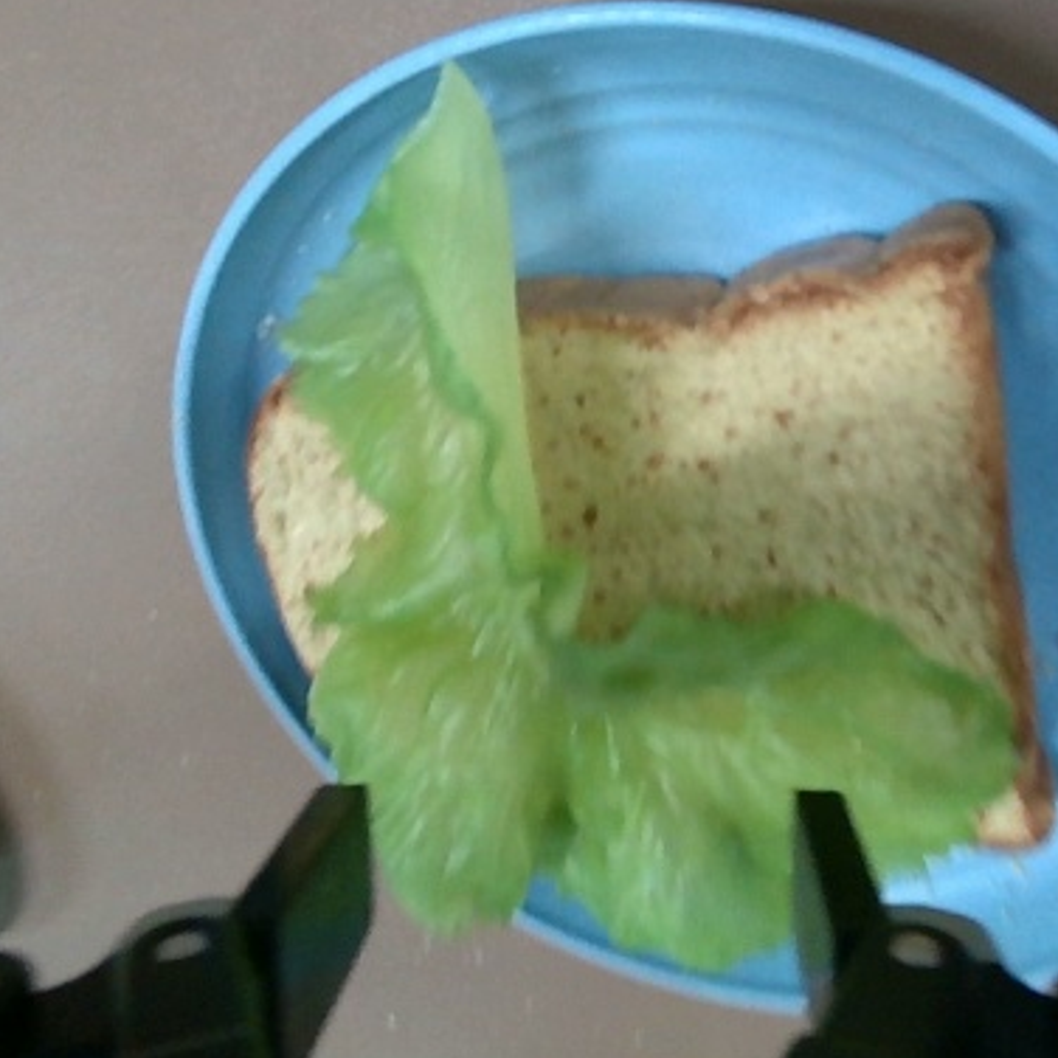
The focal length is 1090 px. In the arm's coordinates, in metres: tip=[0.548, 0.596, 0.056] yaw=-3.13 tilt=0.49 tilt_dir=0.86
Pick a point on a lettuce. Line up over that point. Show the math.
Lettuce: pixel (631, 766)
Going straight down, the gripper lands at: (587, 842)
Gap right in the picture ≈ 0.007 m
Gap up in the picture ≈ 0.016 m
Picture right, in the arm's axes = (cos(yaw), sin(yaw)) = (cos(-3.13), sin(-3.13)) = (-1.000, -0.012)
Picture up, in the arm's axes = (-sin(yaw), cos(yaw)) = (0.012, -1.000)
Move = gap right * picture right + gap up * picture up = 0.007 * (-1.000, -0.012) + 0.016 * (0.012, -1.000) = (-0.007, -0.016) m
Target = tip + move = (0.548, 0.596) + (-0.007, -0.016) = (0.541, 0.580) m
Length of the move = sqrt((-0.007)^2 + (-0.016)^2) = 0.017 m
Lined up already (within 0.02 m)? 0.017 < 0.02, so yes
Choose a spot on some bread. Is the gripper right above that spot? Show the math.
Bread: pixel (761, 440)
Going straight down, the gripper lands at: (587, 842)
Gap right in the picture ≈ 0.015 m
Gap up in the picture ≈ 0.051 m
Picture right, in the arm's axes = (cos(yaw), sin(yaw)) = (cos(-3.13), sin(-3.13)) = (-1.000, -0.012)
Picture up, in the arm's axes = (-sin(yaw), cos(yaw)) = (0.012, -1.000)
Move = gap right * picture right + gap up * picture up = 0.015 * (-1.000, -0.012) + 0.051 * (0.012, -1.000) = (-0.014, -0.051) m
Target = tip + move = (0.548, 0.596) + (-0.014, -0.051) = (0.534, 0.545) m
Length of the move = sqrt((-0.014)^2 + (-0.051)^2) = 0.053 m
Lined up (within 0.02 m)? 0.053 >= 0.02, so no
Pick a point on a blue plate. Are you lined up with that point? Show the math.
Blue plate: pixel (682, 139)
Going straight down, the gripper lands at: (587, 842)
Gap right in the picture ≈ -0.002 m
Gap up in the picture ≈ 0.093 m
Picture right, in the arm's axes = (cos(yaw), sin(yaw)) = (cos(-3.13), sin(-3.13)) = (-1.000, -0.012)
Picture up, in the arm's axes = (-sin(yaw), cos(yaw)) = (0.012, -1.000)
Move = gap right * picture right + gap up * picture up = -0.002 * (-1.000, -0.012) + 0.093 * (0.012, -1.000) = (0.003, -0.093) m
Target = tip + move = (0.548, 0.596) + (0.003, -0.093) = (0.551, 0.503) m
Length of the move = sqrt(0.003^2 + (-0.093)^2) = 0.093 m
Lined up (within 0.02 m)? 0.093 >= 0.02, so no
